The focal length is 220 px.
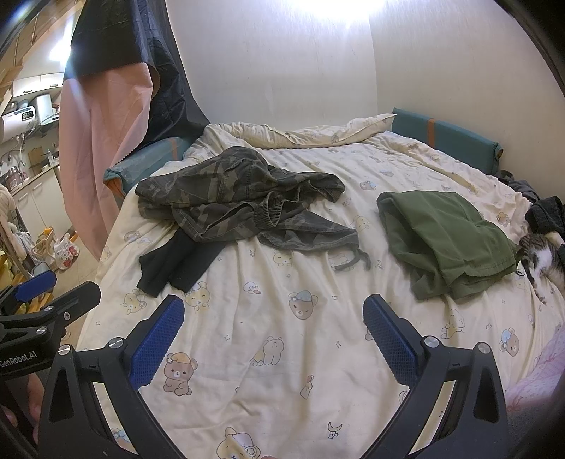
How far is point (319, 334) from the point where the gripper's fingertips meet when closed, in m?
0.186

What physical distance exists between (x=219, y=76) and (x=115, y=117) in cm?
104.4

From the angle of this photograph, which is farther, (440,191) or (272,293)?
(440,191)

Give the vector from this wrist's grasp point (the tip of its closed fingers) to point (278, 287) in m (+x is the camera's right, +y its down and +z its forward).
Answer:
(0.006, 0.054, 0.231)

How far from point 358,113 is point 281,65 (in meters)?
0.733

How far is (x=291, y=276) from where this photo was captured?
378 millimetres

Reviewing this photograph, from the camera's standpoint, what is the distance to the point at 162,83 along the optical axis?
764mm

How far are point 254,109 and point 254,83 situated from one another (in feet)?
0.695

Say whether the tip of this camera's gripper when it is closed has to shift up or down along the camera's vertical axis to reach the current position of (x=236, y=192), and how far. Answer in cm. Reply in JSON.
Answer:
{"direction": "up", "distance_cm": 14.0}

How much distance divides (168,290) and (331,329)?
297mm

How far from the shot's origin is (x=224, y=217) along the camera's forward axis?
47.4 centimetres

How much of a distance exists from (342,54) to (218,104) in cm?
107.0

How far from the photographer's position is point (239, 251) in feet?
1.453

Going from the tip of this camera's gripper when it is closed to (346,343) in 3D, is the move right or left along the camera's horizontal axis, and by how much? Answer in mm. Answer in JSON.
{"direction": "right", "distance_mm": 96}

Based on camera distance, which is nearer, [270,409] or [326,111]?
[270,409]

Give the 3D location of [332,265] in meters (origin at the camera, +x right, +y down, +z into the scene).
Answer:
(0.104, 0.056, 0.377)

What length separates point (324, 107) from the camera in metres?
1.464

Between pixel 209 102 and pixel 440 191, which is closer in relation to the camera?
pixel 440 191

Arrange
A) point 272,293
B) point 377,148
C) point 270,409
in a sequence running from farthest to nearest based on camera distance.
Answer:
point 377,148 > point 272,293 > point 270,409

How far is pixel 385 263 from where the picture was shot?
0.350 m

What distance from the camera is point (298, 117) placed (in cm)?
150.5

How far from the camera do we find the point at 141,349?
65mm

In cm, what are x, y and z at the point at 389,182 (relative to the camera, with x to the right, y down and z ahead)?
(35.9, -16.0, 59.5)

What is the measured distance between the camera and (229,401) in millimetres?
211

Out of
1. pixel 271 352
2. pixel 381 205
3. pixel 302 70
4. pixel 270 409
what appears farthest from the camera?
pixel 302 70

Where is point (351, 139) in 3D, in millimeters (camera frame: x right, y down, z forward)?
(416, -510, 1035)

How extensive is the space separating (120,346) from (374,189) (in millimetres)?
643
